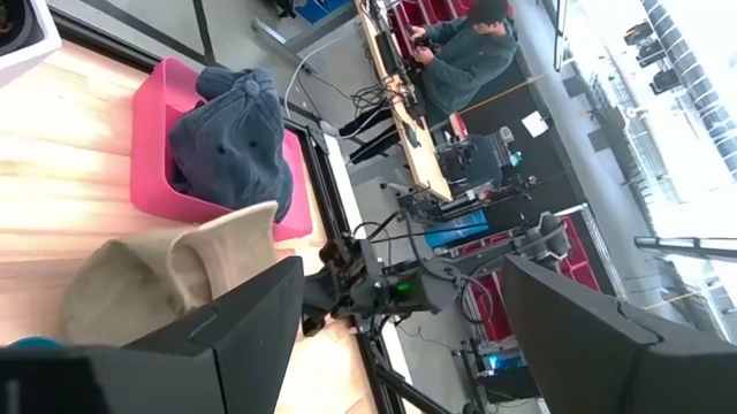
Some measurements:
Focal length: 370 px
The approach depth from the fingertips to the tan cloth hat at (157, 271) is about 21.3 cm.
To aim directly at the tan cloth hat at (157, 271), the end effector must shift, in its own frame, down.
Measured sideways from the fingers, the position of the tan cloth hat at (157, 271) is 21.5 cm left.
